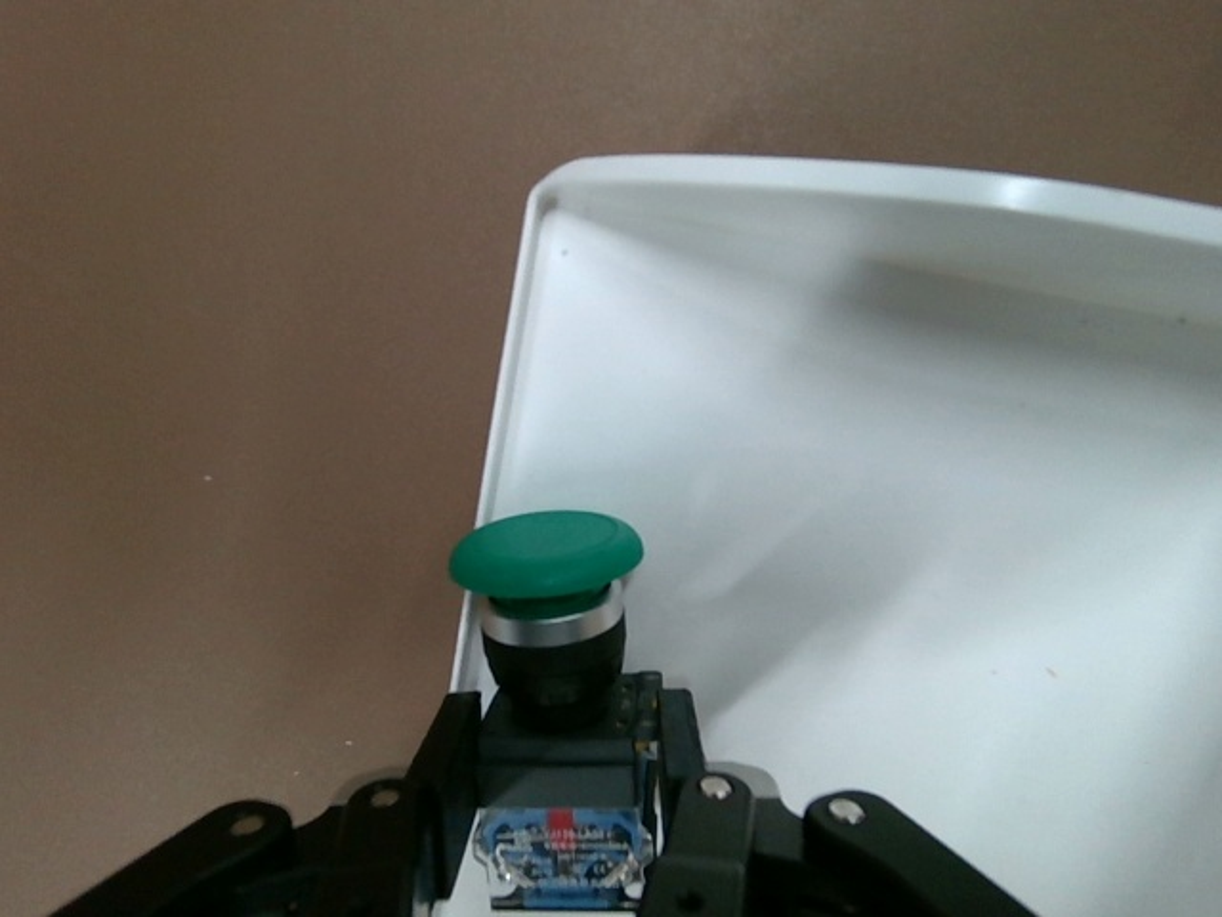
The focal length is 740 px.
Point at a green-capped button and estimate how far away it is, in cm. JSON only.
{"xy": [537, 562], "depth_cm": 13.7}
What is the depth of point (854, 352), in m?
0.17
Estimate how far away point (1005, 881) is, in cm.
18.5
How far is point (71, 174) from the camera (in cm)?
24.0
